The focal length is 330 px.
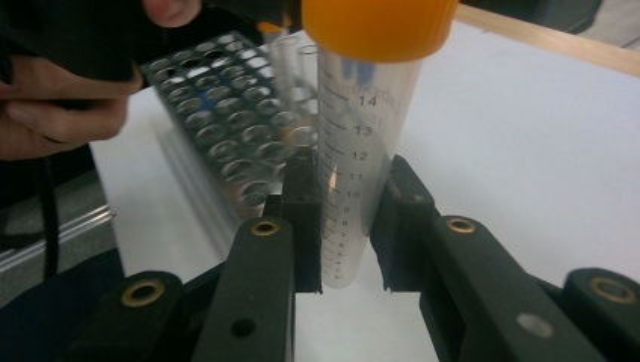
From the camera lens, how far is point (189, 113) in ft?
0.803

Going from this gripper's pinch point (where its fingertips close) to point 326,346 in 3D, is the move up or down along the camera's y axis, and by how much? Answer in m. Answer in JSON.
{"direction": "down", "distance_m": 0.090}

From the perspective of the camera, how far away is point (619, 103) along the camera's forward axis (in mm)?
309

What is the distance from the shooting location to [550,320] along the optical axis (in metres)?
0.048

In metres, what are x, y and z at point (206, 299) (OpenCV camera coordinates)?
(-0.023, 0.024, 0.066)

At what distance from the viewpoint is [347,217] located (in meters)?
0.088

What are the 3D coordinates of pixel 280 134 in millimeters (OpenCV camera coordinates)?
(-26, -30, 214)

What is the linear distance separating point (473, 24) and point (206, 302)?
1.838 feet

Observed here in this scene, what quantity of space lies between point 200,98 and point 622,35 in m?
2.286

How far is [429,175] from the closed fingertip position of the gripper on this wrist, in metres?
0.182

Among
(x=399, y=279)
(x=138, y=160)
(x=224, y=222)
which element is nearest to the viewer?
(x=399, y=279)

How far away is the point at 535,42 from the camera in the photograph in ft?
1.442

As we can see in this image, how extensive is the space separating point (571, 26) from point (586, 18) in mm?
157

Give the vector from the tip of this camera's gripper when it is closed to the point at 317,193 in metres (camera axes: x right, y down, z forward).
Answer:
(-0.009, -0.003, -0.032)

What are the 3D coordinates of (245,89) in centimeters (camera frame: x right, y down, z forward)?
(-5.8, -7.1, 25.7)

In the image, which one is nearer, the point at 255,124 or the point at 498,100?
the point at 255,124

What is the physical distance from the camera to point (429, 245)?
75mm

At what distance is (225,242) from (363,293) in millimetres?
111

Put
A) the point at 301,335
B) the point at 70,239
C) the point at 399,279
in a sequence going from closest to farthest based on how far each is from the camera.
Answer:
1. the point at 399,279
2. the point at 301,335
3. the point at 70,239

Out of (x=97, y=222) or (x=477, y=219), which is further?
(x=97, y=222)

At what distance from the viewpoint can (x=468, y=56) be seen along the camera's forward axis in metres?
0.399

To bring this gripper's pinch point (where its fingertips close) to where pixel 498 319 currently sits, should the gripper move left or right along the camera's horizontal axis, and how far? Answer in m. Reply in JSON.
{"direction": "right", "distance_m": 0.018}

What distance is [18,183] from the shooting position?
1199 millimetres

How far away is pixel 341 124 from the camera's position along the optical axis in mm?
65

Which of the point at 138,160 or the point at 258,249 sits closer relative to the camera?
the point at 258,249

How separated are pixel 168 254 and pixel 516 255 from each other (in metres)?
0.249

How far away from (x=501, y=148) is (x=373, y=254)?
0.156 metres
